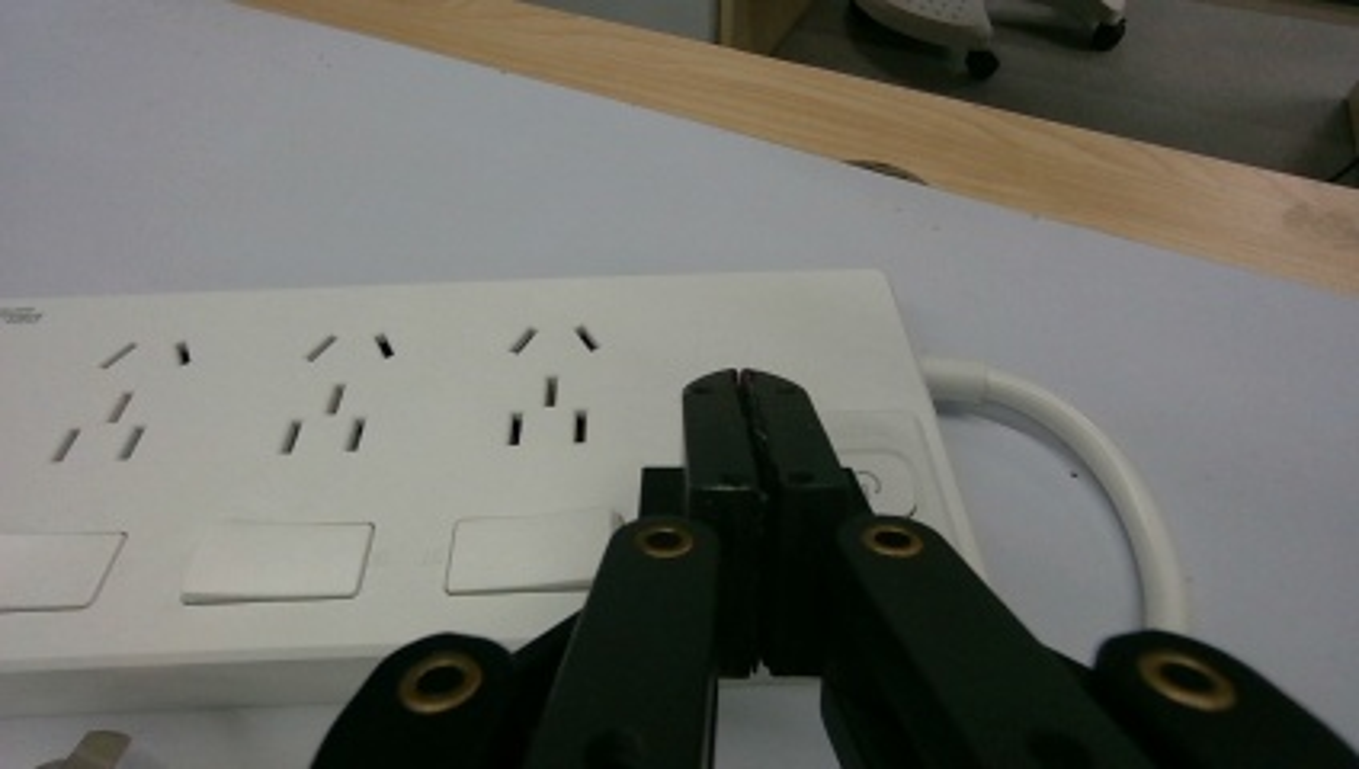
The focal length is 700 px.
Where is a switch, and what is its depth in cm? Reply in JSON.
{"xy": [261, 562], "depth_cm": 11.9}
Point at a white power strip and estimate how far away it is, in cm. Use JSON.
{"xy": [322, 472], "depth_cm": 13.1}
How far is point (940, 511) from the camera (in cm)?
12.2
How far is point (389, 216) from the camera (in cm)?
21.8
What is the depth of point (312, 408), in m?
0.140
